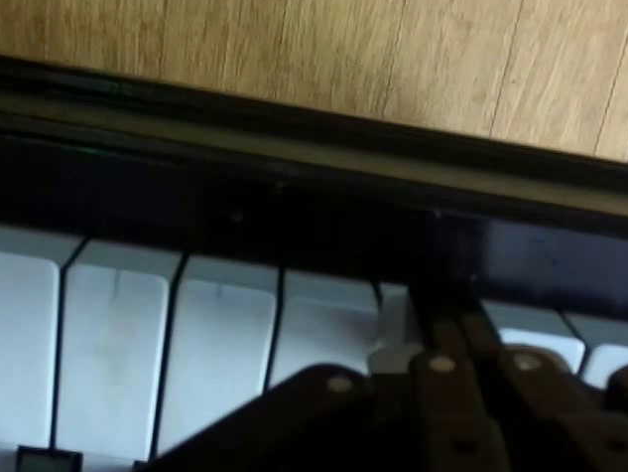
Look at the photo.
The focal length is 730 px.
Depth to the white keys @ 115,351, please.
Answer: roughly 162 mm
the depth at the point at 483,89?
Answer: roughly 939 mm
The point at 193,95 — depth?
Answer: roughly 216 mm
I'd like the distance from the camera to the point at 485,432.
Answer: roughly 100 mm
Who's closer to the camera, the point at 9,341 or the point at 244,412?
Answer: the point at 244,412
